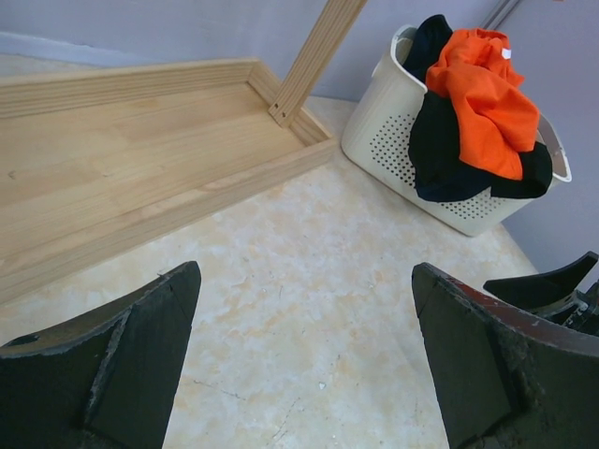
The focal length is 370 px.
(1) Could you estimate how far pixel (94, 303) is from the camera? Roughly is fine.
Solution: approximately 36 cm
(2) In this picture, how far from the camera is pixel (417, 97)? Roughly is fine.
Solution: approximately 56 cm
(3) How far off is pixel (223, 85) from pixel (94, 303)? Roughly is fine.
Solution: approximately 44 cm
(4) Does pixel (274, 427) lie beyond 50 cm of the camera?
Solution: no
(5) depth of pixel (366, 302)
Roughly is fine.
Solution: approximately 51 cm
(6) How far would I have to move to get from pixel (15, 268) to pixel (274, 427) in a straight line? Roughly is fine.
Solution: approximately 28 cm
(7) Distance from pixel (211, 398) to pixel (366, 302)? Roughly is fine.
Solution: approximately 24 cm
